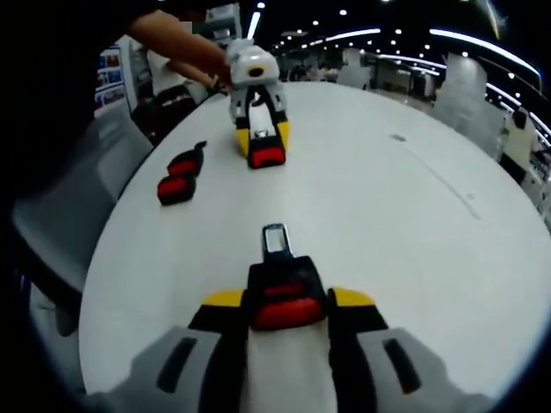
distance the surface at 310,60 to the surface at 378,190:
644 centimeters.
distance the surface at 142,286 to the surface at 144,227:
9 centimeters.
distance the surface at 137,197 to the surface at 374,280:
35 centimeters.
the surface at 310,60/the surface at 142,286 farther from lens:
The surface at 310,60.
